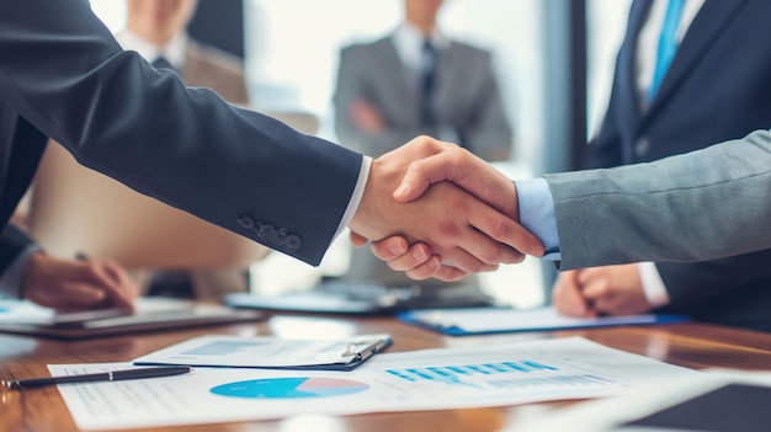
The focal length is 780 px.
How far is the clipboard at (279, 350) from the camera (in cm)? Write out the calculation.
Edge pixels: (151, 353), (380, 351)
Real span across the line of sight ~ 28.1 cm
Apparent span = sqrt((380 - 151)**2 + (353 - 351)**2) = 229 px
Depth = focal length * real span / apparent span = 780 * 28.1 / 229 = 95.7 cm
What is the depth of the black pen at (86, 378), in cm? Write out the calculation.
Edge pixels: (5, 385), (190, 369)
Real span across the line of sight ~ 19.2 cm
Apparent span = sqrt((190 - 5)**2 + (385 - 369)**2) = 186 px
Depth = focal length * real span / apparent span = 780 * 19.2 / 186 = 80.5 cm
